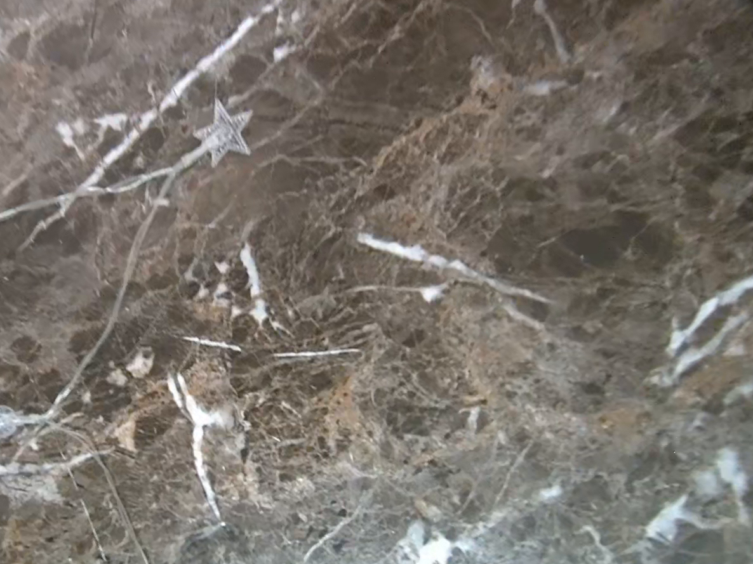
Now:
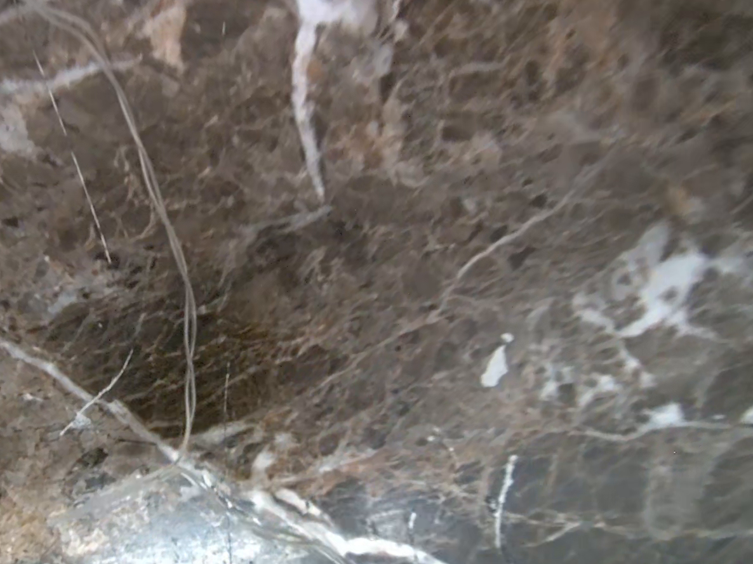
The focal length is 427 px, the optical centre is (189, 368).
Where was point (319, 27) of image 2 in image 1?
[204, 426]
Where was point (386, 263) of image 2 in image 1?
[262, 553]
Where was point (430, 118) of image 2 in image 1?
[271, 470]
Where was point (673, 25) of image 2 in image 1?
[392, 413]
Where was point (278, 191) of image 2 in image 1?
[194, 515]
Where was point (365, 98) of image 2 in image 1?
[234, 461]
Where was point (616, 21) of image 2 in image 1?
[360, 413]
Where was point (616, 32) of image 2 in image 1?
[362, 418]
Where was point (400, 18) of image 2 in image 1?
[246, 419]
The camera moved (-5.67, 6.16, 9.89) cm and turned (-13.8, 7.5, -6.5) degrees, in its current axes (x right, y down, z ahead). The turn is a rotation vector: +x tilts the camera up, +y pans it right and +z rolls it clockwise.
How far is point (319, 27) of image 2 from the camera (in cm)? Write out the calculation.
Same point in image 1: (204, 426)
Lens distortion: small, but non-square pixels can throw off triangulation
Depth ≈ 11.7 cm
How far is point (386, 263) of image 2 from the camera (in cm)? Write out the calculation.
Same point in image 1: (262, 553)
Lens distortion: small, but non-square pixels can throw off triangulation
Depth ≈ 12.3 cm
